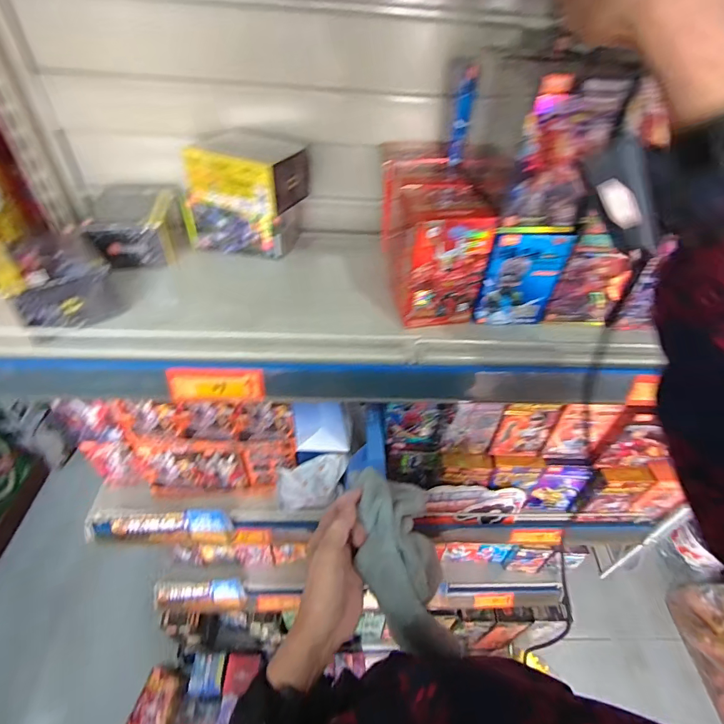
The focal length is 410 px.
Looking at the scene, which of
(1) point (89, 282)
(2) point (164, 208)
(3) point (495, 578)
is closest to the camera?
(1) point (89, 282)

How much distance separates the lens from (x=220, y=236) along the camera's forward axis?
52.0 centimetres

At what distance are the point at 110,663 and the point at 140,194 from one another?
1.296 metres

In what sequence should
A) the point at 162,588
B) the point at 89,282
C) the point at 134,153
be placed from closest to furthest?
the point at 89,282
the point at 134,153
the point at 162,588

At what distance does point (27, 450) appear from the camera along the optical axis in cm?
141.8

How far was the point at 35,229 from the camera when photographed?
55.4 centimetres

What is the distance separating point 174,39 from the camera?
53.2 cm

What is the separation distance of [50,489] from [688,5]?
1866mm

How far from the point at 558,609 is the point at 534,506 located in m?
0.455

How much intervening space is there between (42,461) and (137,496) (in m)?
1.154

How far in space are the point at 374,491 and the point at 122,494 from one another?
0.472 meters

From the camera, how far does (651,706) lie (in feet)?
3.812

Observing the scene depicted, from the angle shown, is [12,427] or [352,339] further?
[12,427]

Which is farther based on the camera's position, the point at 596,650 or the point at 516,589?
the point at 596,650

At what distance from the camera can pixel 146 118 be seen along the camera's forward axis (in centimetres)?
56.0

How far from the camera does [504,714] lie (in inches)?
9.18

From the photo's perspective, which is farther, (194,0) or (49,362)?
(194,0)

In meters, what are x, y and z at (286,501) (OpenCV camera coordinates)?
(-0.113, 0.209, 0.611)

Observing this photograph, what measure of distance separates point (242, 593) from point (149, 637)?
1.998ft

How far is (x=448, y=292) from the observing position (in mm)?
412

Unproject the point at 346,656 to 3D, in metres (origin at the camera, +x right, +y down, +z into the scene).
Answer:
(-0.038, 0.728, 1.011)

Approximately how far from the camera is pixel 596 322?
45.9 cm

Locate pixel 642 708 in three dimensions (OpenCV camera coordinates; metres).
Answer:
(0.791, 0.976, 1.154)
